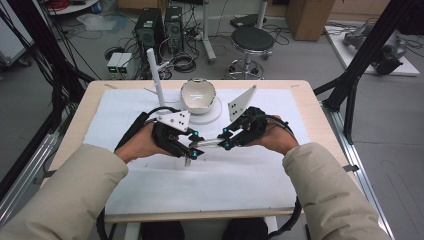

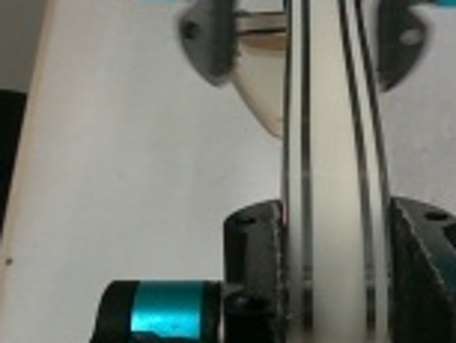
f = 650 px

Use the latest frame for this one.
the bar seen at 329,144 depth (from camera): 10.4 centimetres
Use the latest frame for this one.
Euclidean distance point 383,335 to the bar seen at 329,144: 3.1 centimetres
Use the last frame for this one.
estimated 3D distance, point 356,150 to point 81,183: 20.8 centimetres
